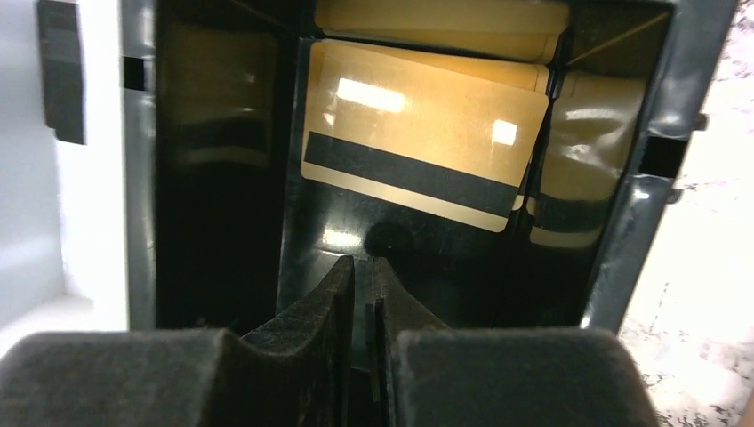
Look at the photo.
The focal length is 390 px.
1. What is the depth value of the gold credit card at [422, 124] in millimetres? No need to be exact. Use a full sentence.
From where the picture was taken, the gold credit card at [422, 124] is about 152 millimeters away.
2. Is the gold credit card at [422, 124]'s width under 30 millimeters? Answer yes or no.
No.
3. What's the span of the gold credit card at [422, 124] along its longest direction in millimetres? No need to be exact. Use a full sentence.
The longest measurement of the gold credit card at [422, 124] is around 91 millimeters.
